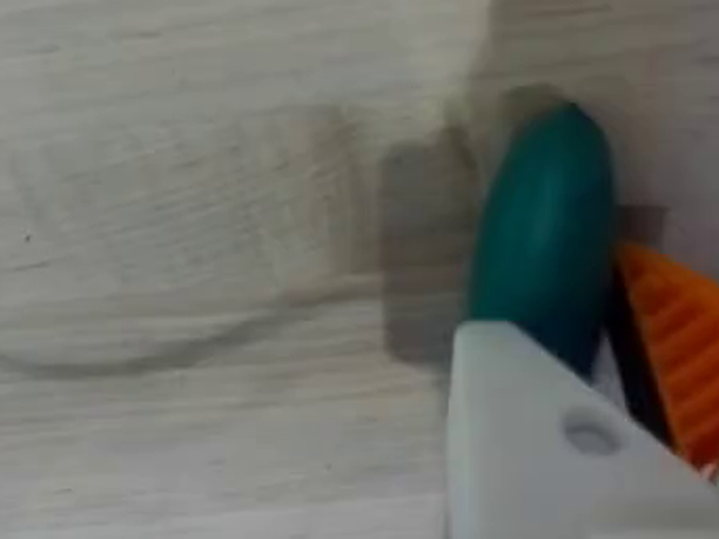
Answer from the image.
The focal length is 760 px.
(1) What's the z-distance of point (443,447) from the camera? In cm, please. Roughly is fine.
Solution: 22 centimeters.
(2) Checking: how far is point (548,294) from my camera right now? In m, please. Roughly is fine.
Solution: 0.18 meters.
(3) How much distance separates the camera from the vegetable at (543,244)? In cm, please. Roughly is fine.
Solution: 18 centimeters.
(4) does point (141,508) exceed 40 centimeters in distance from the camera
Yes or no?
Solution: No.
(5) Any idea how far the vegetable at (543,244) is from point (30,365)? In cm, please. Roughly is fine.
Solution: 14 centimeters.
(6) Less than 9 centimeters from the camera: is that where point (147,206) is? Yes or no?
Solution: No.
